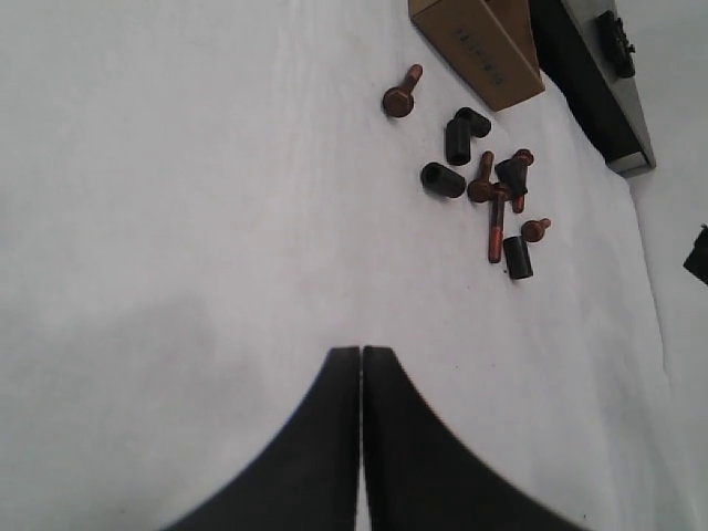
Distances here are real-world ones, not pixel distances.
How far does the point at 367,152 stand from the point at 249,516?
0.295m

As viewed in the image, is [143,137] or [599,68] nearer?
[143,137]

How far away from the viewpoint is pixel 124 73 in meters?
0.217

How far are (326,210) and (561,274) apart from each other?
367 mm

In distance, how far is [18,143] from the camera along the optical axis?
0.584ft

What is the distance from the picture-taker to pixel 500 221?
0.457m

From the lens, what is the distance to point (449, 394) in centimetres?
34.0

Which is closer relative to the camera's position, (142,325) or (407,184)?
(142,325)

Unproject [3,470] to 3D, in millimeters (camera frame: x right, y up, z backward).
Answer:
(-97, -63, -152)

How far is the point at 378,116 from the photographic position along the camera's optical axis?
0.365 metres

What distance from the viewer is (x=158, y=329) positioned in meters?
0.199

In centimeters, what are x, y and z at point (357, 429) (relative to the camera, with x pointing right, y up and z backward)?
(0.1, -3.4, -9.9)

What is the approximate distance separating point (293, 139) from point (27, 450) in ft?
0.602

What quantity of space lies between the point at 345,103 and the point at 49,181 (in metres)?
0.192

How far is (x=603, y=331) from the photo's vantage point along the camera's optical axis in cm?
63.5

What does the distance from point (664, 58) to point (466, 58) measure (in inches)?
30.86

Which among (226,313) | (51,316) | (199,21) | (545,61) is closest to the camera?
(51,316)

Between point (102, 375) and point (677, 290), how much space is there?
91.2 centimetres

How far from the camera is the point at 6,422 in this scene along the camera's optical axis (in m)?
0.155

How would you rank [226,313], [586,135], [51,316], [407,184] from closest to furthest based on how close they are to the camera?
[51,316] → [226,313] → [407,184] → [586,135]

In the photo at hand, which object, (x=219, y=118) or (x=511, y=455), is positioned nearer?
(x=219, y=118)

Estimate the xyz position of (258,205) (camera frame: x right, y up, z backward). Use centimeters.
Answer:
(-4.5, 1.7, -25.4)

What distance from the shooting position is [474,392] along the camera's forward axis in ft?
1.195
